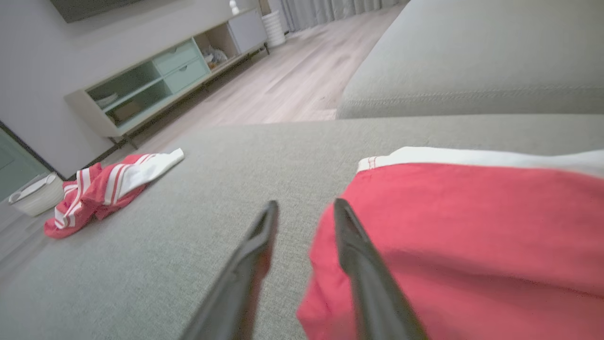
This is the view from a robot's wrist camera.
Depth reading at the spot at <242, 27> (feet)? 7.9
Please tell me the depth of the spot at <243, 105> as seen from the camera. Use feet. 5.8
If I'm looking through this camera, how far away is the spot at <145, 253> (feet)? 0.9
